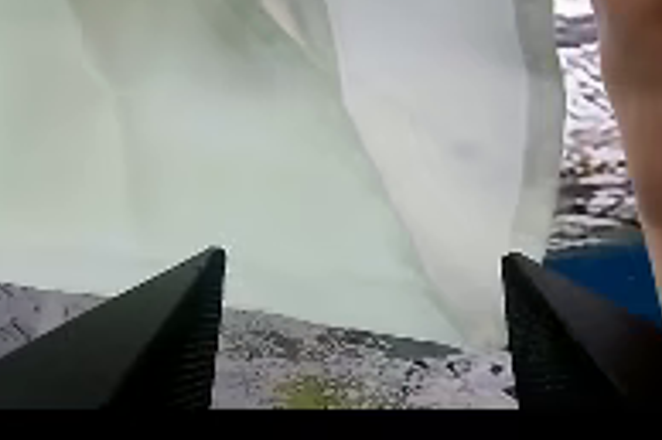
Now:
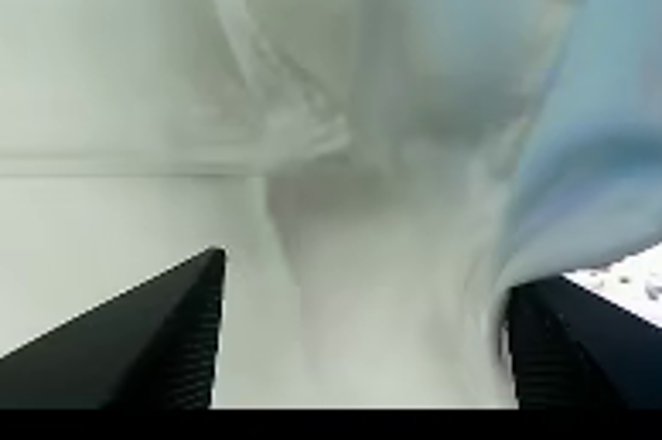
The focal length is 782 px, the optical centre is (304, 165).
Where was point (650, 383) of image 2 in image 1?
on the gripper
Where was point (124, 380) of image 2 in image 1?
on the gripper
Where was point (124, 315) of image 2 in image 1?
on the gripper
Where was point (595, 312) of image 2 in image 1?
on the gripper
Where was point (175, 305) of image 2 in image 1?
on the gripper
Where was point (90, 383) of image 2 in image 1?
on the gripper
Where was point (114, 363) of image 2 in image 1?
on the gripper
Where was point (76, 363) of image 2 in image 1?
on the gripper
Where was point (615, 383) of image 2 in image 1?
on the gripper
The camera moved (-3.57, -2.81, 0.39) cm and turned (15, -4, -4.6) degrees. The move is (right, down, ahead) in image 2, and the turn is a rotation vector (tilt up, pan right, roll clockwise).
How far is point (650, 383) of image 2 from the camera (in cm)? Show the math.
Match in image 1: it moves with the camera, so can't triangulate
Depth by eye ~ 11.3 cm
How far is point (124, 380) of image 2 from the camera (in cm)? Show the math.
Match in image 1: it moves with the camera, so can't triangulate
Depth by eye ~ 11.8 cm
